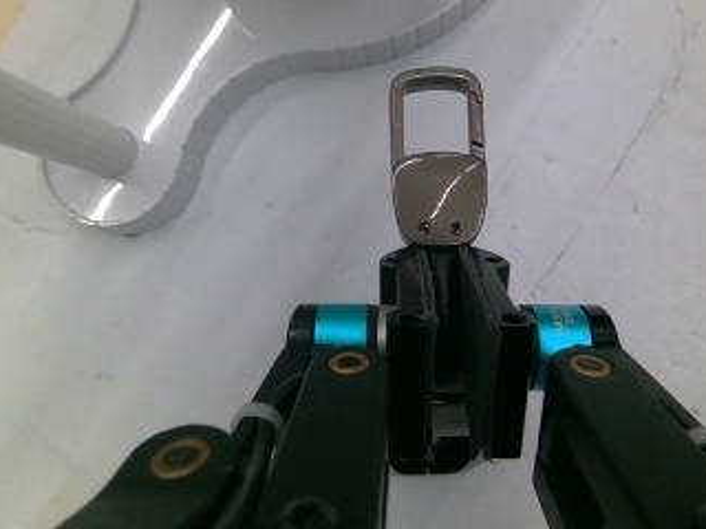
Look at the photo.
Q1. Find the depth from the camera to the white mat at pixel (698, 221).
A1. 6.6 inches

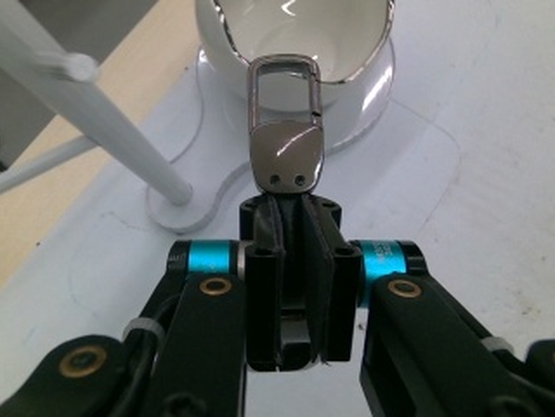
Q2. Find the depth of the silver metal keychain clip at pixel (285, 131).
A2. 4.3 inches

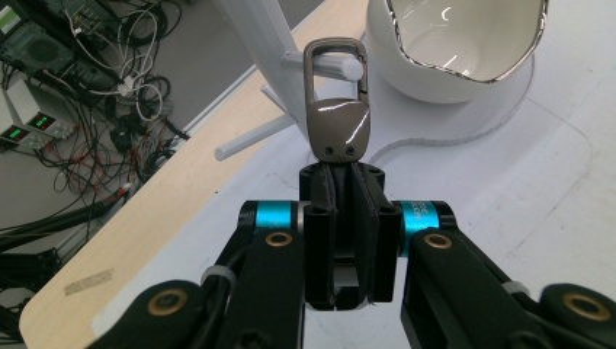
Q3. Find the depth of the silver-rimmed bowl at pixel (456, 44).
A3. 12.1 inches

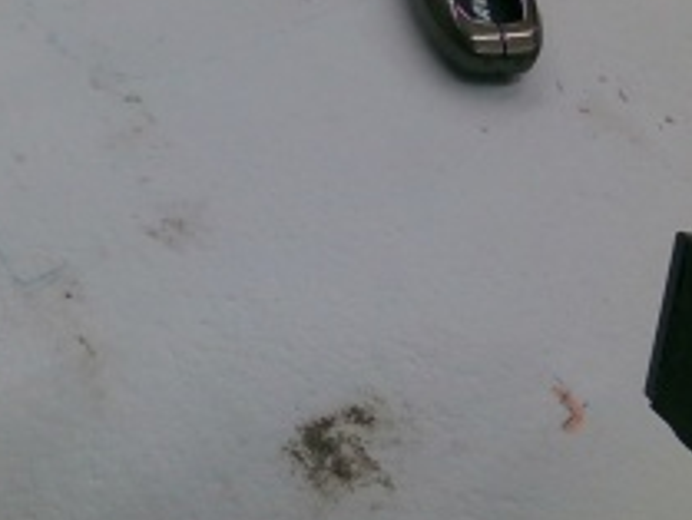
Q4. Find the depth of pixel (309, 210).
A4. 7.9 inches

